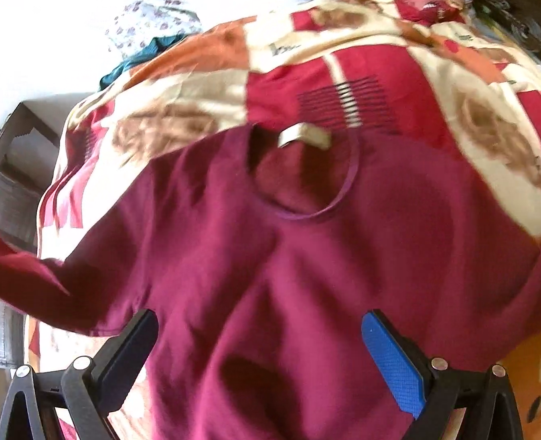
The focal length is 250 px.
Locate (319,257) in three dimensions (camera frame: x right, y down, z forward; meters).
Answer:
(0.038, 0.029, 0.187)

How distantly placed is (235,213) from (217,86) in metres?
0.234

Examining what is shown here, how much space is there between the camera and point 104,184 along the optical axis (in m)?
0.278

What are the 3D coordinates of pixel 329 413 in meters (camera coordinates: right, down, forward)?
(0.048, 0.150, 0.145)

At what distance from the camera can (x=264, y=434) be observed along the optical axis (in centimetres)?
14.3

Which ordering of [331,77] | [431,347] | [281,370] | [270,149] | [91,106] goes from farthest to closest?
1. [91,106]
2. [331,77]
3. [270,149]
4. [281,370]
5. [431,347]

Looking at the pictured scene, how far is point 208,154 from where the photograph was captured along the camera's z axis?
237 mm

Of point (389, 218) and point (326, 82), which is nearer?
point (389, 218)

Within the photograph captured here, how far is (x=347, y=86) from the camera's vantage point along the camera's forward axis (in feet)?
0.864

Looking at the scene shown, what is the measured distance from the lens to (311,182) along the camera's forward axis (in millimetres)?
197

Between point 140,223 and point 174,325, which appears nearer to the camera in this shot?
point 174,325

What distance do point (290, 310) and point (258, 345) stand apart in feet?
0.132

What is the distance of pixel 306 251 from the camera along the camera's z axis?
19.3cm

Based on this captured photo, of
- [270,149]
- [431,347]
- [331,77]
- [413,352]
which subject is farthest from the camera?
[331,77]

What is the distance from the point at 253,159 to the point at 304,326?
15.1 centimetres

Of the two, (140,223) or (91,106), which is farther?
(91,106)

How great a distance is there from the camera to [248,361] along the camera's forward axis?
0.590ft

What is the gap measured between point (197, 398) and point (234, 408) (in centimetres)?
4.6

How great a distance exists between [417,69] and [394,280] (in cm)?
28.1

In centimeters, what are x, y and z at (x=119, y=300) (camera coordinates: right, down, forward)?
(-16.1, 8.4, 21.7)

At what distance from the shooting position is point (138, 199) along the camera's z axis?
235 mm

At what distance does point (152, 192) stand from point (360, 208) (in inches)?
7.74

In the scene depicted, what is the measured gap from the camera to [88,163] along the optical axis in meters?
0.323
